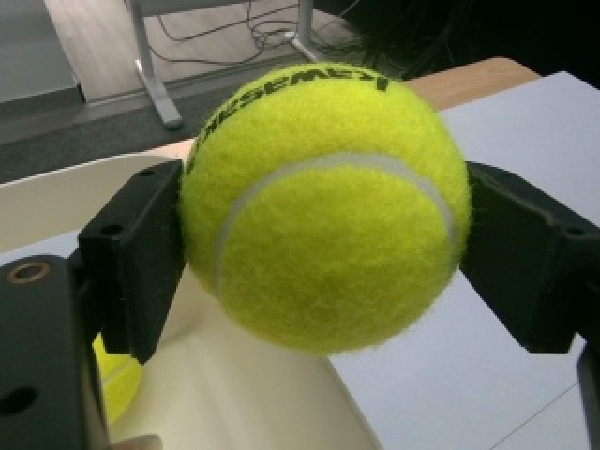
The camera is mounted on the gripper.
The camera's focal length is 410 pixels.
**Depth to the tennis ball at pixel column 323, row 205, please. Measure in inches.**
It's about 2.4 inches away.

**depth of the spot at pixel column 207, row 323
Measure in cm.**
Depth: 28.1 centimeters.

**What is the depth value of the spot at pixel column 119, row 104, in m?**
Depth: 1.672 meters.

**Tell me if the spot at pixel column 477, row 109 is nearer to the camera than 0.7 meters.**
Yes.

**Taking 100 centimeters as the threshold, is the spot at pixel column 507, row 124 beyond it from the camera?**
No.

